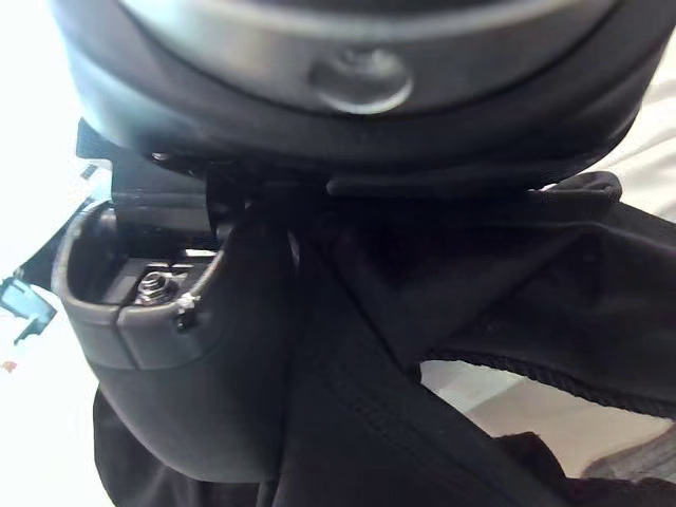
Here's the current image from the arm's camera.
depth reading for the surface at (x=245, y=136) (millimeters): 53
the surface at (x=537, y=373) range from camera (millimeters): 90
nearest to cam (the surface at (x=76, y=325)|the surface at (x=633, y=237)): surface at (x=76, y=325)
the surface at (x=316, y=181) z-depth (millimeters): 68
the surface at (x=135, y=129) distance from lens (millimeters): 54
Euclidean distance the surface at (x=343, y=371) to the surface at (x=316, y=181) (millimeters): 41
